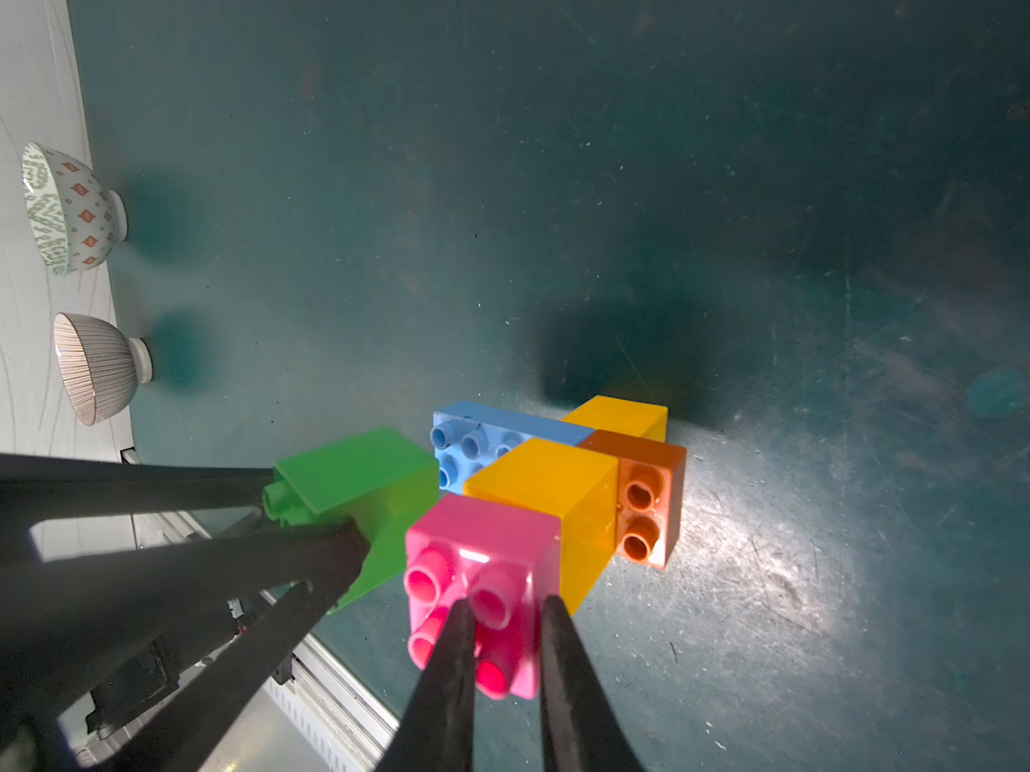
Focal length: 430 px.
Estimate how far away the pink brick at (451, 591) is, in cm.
9.3
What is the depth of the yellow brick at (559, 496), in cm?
12.2
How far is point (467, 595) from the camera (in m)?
0.089
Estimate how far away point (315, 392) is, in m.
0.319
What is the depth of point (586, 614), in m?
0.219
